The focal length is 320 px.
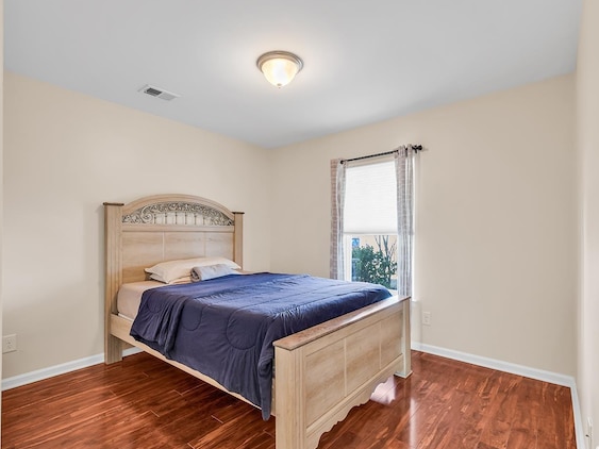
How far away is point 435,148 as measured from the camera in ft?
11.0

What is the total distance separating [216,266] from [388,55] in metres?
2.59

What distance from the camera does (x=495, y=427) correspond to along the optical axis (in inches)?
82.2

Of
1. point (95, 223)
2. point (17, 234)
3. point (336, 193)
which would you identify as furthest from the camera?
point (336, 193)

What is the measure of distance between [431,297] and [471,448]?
5.32 ft

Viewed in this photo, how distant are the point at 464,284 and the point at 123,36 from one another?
11.6 feet

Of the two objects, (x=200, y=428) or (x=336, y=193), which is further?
(x=336, y=193)

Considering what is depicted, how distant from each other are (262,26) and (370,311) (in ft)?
6.91

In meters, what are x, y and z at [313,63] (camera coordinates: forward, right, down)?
(2.47, 0.10, -1.25)

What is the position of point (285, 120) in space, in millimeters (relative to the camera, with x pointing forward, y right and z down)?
(3721, -171, -1218)

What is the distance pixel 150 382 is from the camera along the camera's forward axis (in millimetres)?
2643

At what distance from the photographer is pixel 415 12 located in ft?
6.31

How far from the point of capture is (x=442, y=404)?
2.34m

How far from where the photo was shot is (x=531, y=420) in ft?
7.09

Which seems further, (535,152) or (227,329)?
(535,152)

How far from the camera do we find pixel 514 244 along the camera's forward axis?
2916mm

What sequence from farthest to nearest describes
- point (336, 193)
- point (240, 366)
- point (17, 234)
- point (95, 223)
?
point (336, 193) → point (95, 223) → point (17, 234) → point (240, 366)

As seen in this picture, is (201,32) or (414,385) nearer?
(201,32)

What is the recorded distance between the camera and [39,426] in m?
2.00

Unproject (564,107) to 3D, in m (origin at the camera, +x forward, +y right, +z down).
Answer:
(2.72, 2.19, -0.96)

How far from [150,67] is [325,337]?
7.99 feet

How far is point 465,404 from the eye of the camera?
2349mm

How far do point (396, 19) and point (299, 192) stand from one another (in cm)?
276
